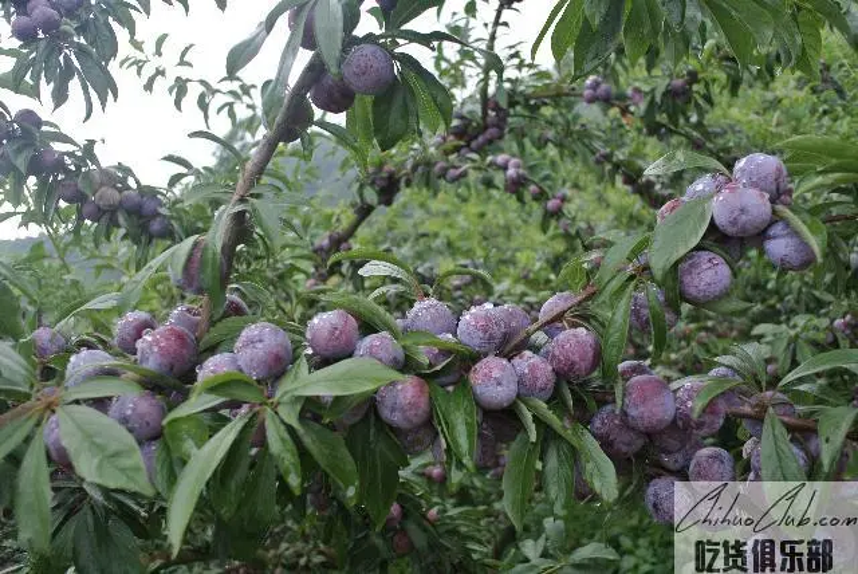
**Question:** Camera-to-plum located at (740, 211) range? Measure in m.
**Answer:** around 0.803 m

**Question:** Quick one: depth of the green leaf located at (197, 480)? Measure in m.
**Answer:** around 0.689 m

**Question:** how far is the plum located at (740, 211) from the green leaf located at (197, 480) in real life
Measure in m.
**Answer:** around 0.414 m

